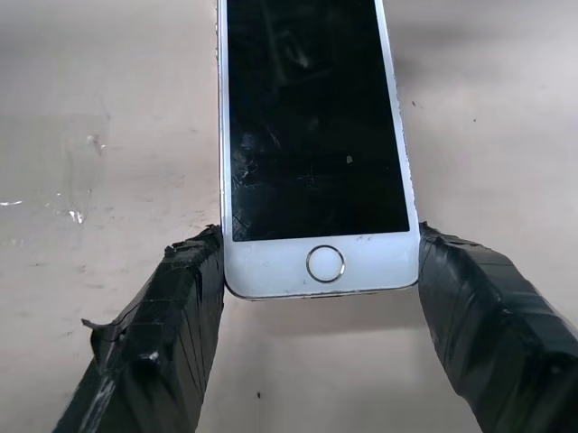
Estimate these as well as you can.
Question: I'm trying to tell which is farther from the camera, point column 464, row 138 or point column 257, row 352.
Answer: Point column 464, row 138

Question: What's the distance to point column 359, row 153 from the camera position?
Answer: 0.104 m

Question: the depth at point column 146, row 158?
Answer: 0.141 m

Question: Camera-to-point column 505, row 274 range?
Answer: 0.068 m

Question: From the camera, how far is point column 469, row 327?
Answer: 0.069 m

Question: What's the distance to point column 120, row 353 from the camera position?
Answer: 0.057 m

Question: How much distance lies between point column 505, row 274 and point column 257, row 352, point to point?
Answer: 0.076 m

